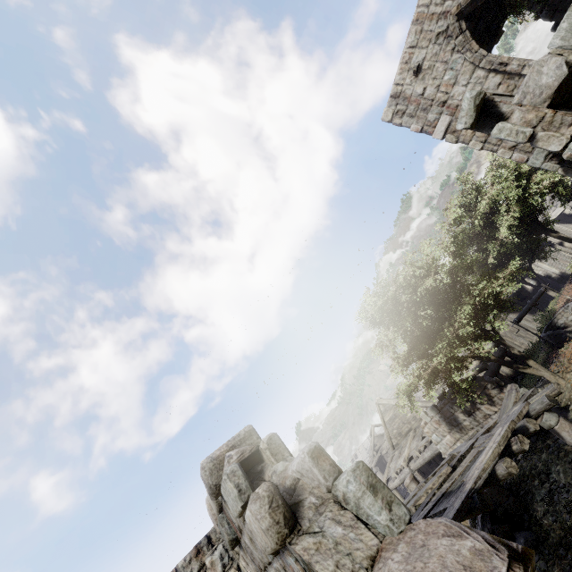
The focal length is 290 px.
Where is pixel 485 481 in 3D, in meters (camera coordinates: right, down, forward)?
(4.01, 3.92, 5.74)

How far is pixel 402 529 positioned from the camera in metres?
1.87

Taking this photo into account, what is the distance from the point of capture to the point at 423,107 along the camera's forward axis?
32.1 feet

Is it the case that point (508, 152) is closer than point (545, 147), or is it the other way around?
point (545, 147)

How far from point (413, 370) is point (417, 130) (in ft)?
30.8

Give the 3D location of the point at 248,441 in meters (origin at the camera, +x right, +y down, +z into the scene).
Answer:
(-0.50, 2.03, 3.74)

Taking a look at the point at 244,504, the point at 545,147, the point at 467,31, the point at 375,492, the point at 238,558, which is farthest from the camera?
the point at 467,31

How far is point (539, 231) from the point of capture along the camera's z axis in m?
18.2

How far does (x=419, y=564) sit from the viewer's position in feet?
5.08

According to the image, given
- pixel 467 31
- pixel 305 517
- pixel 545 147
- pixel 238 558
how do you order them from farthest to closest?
pixel 467 31 > pixel 238 558 > pixel 545 147 > pixel 305 517

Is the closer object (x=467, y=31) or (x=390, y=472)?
(x=467, y=31)

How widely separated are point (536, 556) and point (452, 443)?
5.33 m

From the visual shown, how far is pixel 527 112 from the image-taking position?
3887mm

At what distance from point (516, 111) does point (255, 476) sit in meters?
5.80

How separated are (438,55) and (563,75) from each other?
23.5 ft

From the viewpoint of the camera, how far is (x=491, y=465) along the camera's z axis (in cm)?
559

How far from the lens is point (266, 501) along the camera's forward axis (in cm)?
229

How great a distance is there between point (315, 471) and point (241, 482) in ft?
2.88

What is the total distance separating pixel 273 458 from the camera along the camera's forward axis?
3082 mm

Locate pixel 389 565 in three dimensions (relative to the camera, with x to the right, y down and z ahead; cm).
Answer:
(61, 165, 168)

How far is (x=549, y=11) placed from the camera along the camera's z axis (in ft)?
34.4

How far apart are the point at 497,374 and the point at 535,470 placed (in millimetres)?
8790

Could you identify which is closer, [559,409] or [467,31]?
[467,31]
